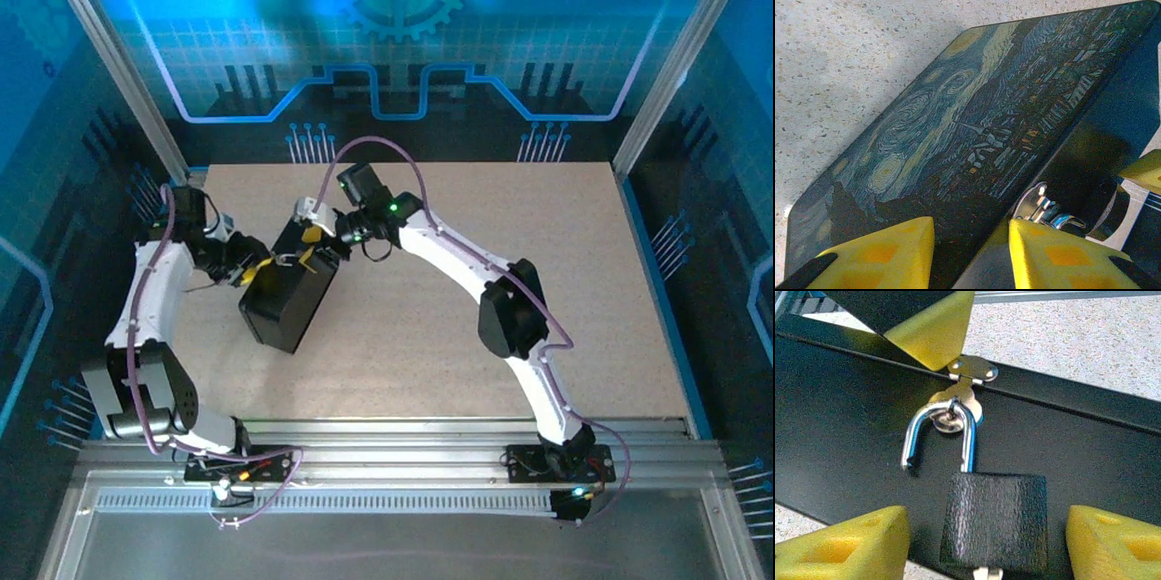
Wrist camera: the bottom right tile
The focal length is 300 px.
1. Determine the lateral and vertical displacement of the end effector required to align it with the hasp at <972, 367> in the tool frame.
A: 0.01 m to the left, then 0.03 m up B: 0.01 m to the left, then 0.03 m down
A
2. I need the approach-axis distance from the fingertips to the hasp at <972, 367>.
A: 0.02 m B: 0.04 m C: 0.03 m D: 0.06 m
D
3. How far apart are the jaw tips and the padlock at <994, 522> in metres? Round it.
0.01 m
